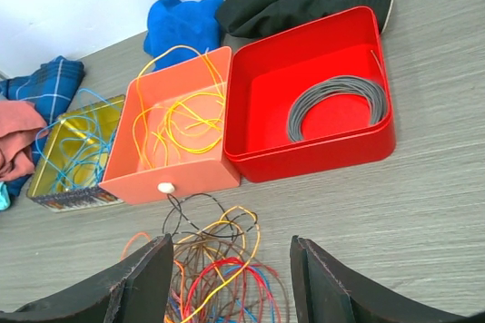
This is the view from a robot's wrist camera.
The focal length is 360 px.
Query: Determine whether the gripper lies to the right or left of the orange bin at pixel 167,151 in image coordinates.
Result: right
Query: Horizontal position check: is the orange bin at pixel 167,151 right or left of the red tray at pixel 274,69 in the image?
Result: left
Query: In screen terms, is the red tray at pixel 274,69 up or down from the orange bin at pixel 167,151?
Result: up
